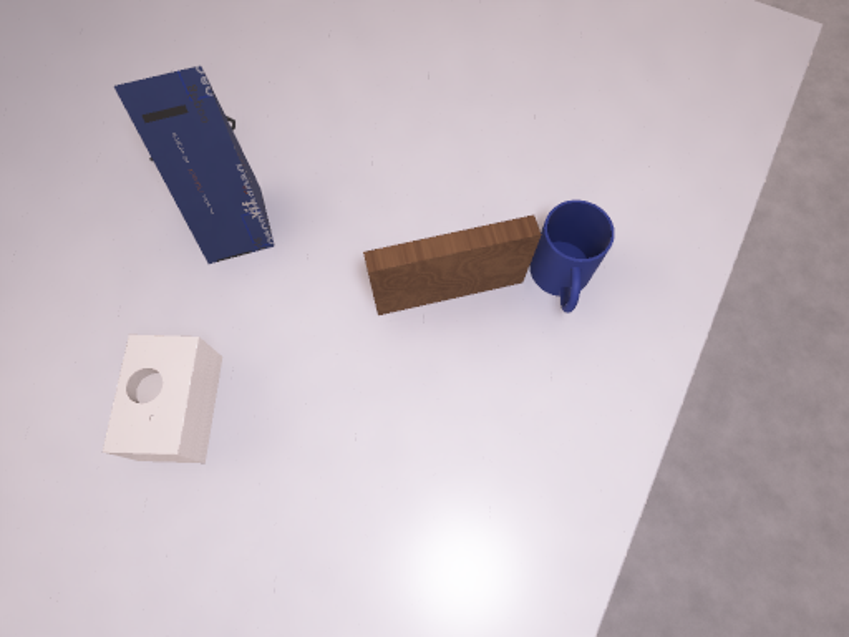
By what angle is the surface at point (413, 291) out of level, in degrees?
90
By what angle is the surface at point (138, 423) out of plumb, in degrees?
90
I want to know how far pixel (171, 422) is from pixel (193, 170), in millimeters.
255
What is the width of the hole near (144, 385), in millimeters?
35
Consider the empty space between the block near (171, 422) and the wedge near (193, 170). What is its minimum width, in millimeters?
112
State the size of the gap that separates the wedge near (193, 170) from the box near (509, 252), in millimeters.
137
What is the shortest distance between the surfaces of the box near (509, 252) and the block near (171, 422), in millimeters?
177
